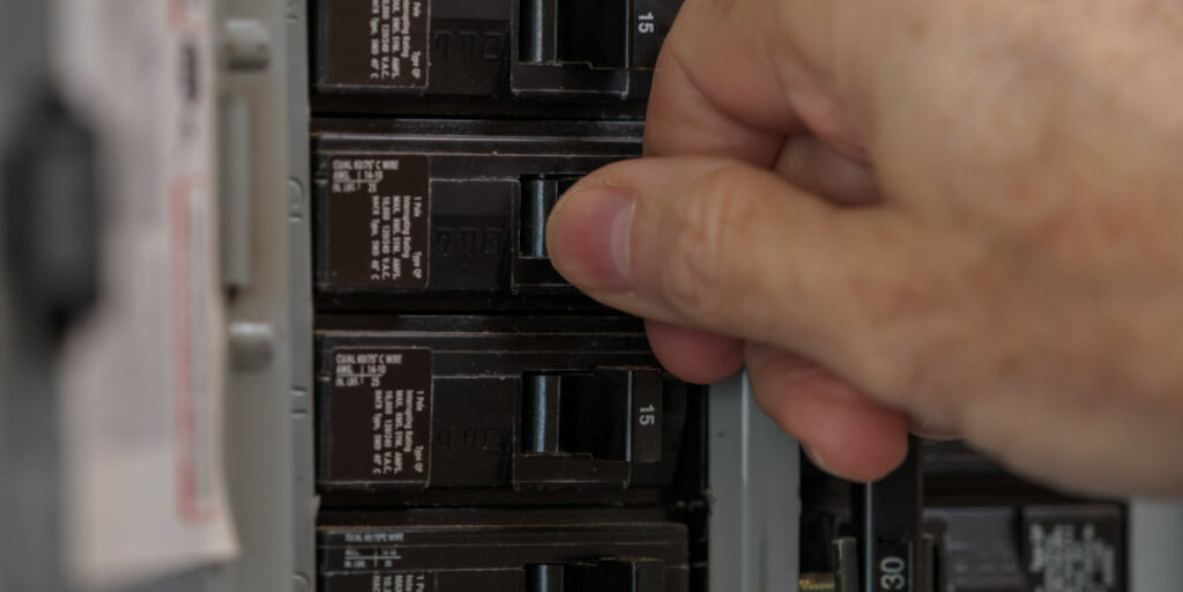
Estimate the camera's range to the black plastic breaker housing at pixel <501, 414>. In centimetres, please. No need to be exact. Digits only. 24
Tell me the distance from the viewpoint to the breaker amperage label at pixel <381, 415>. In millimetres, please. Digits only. 237
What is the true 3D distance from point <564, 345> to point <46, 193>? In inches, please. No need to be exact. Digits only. 4
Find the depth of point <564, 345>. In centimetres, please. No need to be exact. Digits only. 24
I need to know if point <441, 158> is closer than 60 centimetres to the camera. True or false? true
